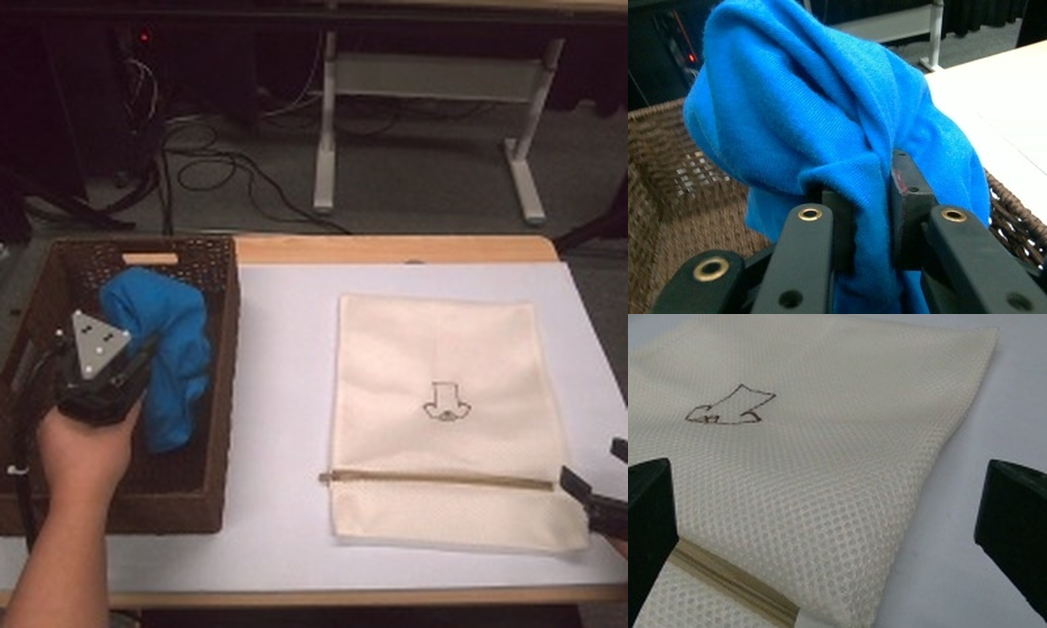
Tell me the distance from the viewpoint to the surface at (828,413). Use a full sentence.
The z-distance from the camera to the surface at (828,413) is 0.269m.

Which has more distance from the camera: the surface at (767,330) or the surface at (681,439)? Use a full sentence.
Of the two, the surface at (681,439) and the surface at (767,330), the farther is the surface at (767,330).

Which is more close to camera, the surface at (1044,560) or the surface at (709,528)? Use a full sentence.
Of the two, the surface at (1044,560) and the surface at (709,528), the one nearest the camera is the surface at (1044,560).

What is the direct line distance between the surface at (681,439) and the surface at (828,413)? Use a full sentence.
The straight-line distance between the surface at (681,439) and the surface at (828,413) is 0.102m.

